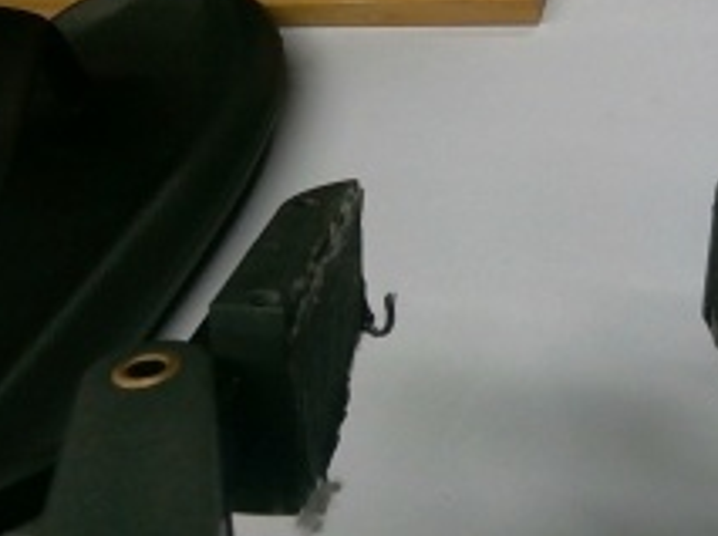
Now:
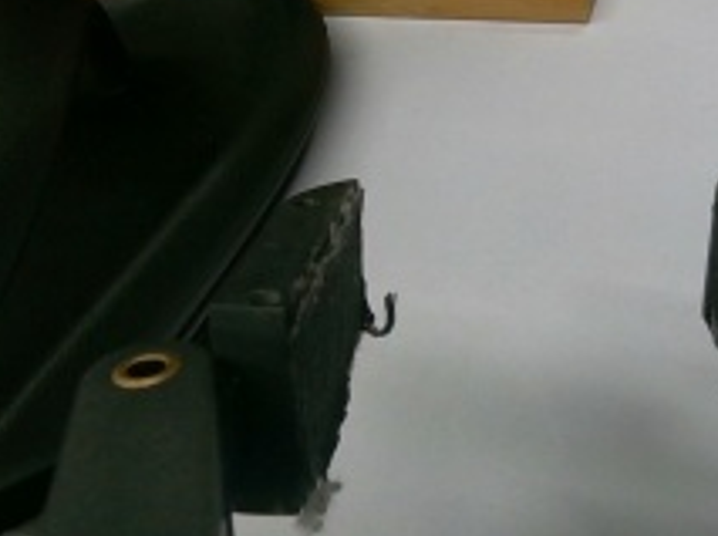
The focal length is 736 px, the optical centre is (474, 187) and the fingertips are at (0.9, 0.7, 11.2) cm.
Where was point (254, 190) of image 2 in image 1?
[213, 198]
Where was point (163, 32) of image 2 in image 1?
[120, 50]
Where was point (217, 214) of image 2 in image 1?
[175, 224]
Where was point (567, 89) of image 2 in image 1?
[520, 89]
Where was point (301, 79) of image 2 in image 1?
[257, 90]
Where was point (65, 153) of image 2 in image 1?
[24, 173]
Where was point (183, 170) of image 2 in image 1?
[141, 183]
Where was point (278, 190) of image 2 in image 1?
[238, 197]
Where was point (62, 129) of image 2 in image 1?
[15, 150]
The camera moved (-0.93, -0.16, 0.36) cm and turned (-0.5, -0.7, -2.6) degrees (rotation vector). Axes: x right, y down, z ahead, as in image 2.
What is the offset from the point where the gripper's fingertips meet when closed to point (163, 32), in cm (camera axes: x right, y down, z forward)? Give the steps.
Match in image 1: (120, 50)
Lens distortion: small
Without the rotation = (120, 50) rotated by (0.5, 0.7, 2.6) degrees = (137, 28)
Parallax in x = 137 − 163 = -26 px
Pixels from centre = 137 − 474 = -337 px
Depth = (focal length × move right − pixels from centre × move ahead) / parallax = (736 × (-0.93) − (-337) × 0.36) / (-26) = (-684.48 − (-121.32)) / (-26) = -563.16 / (-26) = 21.7 cm
Right of the camera = (x − centre x) × depth / focal length = (163 − 474) × 21.7 / 736 = -9.2 cm
Down from the camera = (y − centre y) × depth / focal length = (32 − 187) × 21.7 / 736 = -4.6 cm
Offset = (right, down, depth) − fingertips = (-9.2, -4.6, 21.7) − (0.9, 0.7, 11.2) = (-10.1, -5.3, 10.5) cm
Would closing now pinch that exact spot? no
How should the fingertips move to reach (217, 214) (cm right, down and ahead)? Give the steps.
Match in image 1: (175, 224)
Lens distortion: small
Without the rotation = (175, 224) rotated by (0.5, 0.7, 2.6) degrees = (184, 204)
Parallax in x = 184 − 217 = -33 px
Pixels from centre = 184 − 474 = -290 px
Depth = (focal length × move right − pixels from centre × move ahead) / parallax = (736 × (-0.93) − (-290) × 0.36) / (-33) = (-684.48 − (-104.4)) / (-33) = -580.08 / (-33) = 17.6 cm
Right of the camera = (x − centre x) × depth / focal length = (217 − 474) × 17.6 / 736 = -6.1 cm
Down from the camera = (y − centre y) × depth / focal length = (214 − 187) × 17.6 / 736 = 0.6 cm
Offset = (right, down, depth) − fingertips = (-6.1, 0.6, 17.6) − (0.9, 0.7, 11.2) = (-7.0, -0.1, 6.4) cm
Would closing now pinch that exact spot? no
